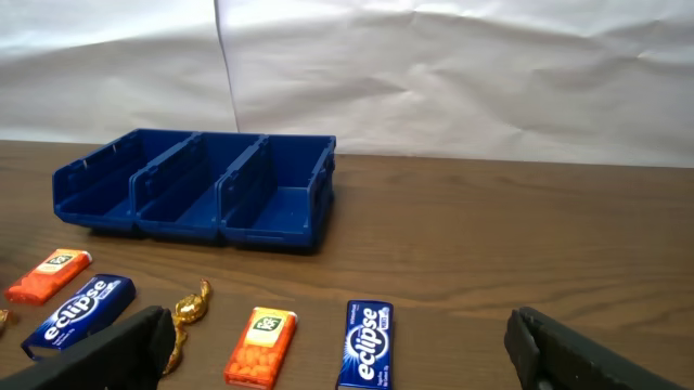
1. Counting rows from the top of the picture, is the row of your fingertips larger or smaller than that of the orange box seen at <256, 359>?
smaller
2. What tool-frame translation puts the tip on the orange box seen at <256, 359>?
left: 6.8 cm / down: 15.6 cm / forward: 10.0 cm
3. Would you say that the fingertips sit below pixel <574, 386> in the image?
no
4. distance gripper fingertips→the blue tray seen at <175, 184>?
40.3 cm
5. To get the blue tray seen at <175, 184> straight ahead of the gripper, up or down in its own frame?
down
